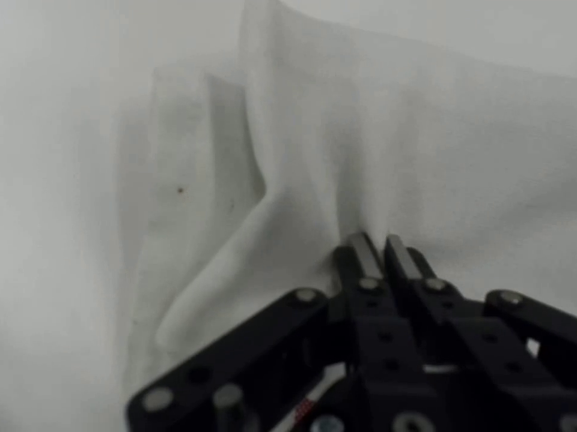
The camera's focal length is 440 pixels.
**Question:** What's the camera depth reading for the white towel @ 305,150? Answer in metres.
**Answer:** The white towel @ 305,150 sits about 0.162 meters away.

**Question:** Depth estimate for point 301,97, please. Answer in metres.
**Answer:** Estimated at 0.163 meters.

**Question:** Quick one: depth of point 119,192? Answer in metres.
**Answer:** Roughly 0.173 meters.

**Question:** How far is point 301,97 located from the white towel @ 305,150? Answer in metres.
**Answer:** About 0.020 meters.

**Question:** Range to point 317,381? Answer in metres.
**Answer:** That's 0.122 meters.

